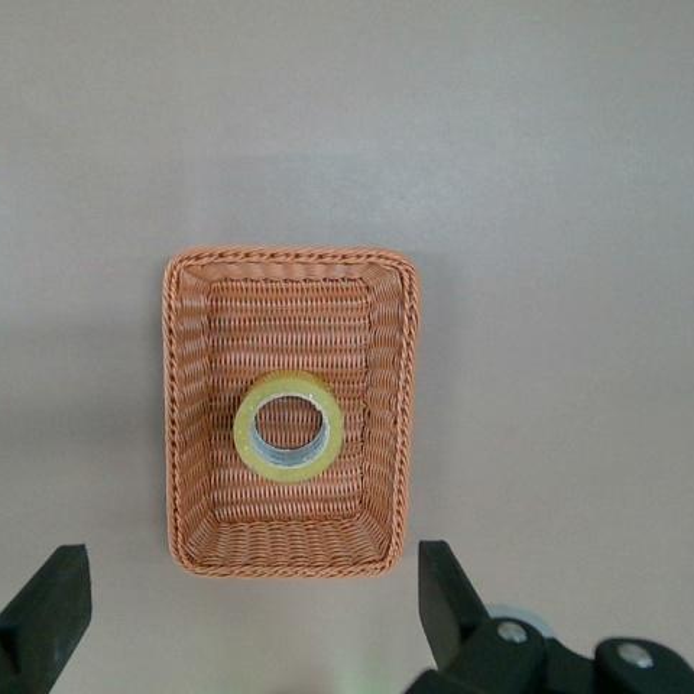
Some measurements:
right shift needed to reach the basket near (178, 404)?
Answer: No
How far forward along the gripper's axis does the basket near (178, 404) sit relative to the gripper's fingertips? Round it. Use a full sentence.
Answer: The approach-axis offset between the TCP and the basket near (178, 404) is 40 cm.
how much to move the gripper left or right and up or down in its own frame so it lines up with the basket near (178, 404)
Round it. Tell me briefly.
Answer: You'd move 10 cm left and 4 cm down.
